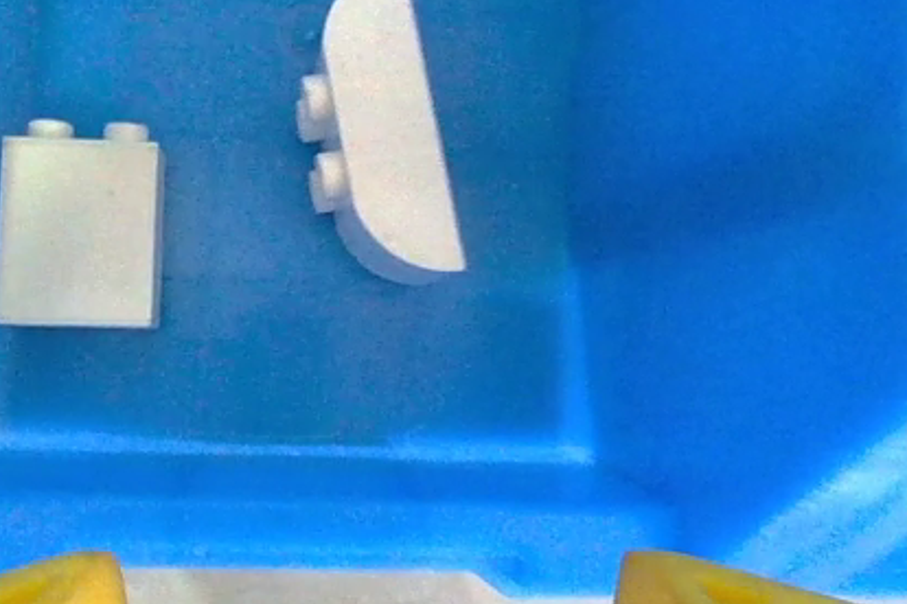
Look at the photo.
**Question:** To nudge the white lego at pixel (79, 200) with the gripper, which way should the gripper head, right or left, from the camera's view?
**Answer:** Left.

**Question:** Relative to the white lego at pixel (79, 200), is steering to the left a move toward or away from it?
**Answer:** Toward.

